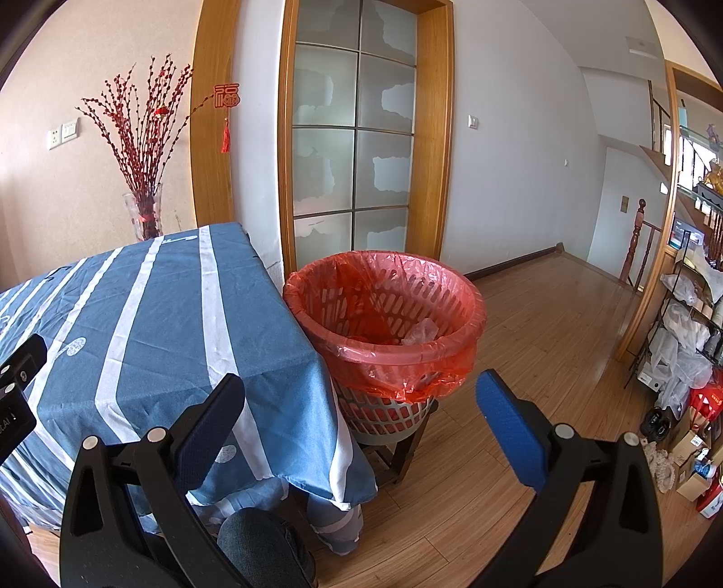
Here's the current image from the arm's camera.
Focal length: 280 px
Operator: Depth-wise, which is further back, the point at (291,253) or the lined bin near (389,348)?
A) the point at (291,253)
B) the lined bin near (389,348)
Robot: A) the point at (291,253)
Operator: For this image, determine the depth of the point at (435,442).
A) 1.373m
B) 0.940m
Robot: B) 0.940m
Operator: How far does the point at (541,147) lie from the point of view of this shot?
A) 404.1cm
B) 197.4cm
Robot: B) 197.4cm
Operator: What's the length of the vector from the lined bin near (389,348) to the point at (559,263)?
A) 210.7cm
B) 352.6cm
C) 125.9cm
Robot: B) 352.6cm
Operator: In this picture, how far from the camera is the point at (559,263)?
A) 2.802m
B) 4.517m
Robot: A) 2.802m
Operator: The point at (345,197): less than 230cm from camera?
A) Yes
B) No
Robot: A) Yes
